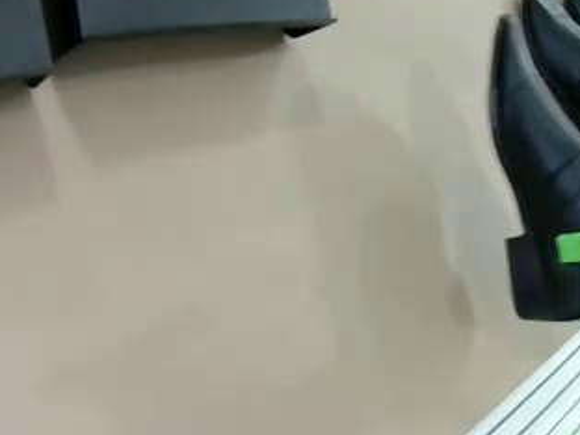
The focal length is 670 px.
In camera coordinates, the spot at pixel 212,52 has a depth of 533mm.
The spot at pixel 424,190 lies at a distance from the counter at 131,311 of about 308mm.
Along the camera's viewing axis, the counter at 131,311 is 427mm out.
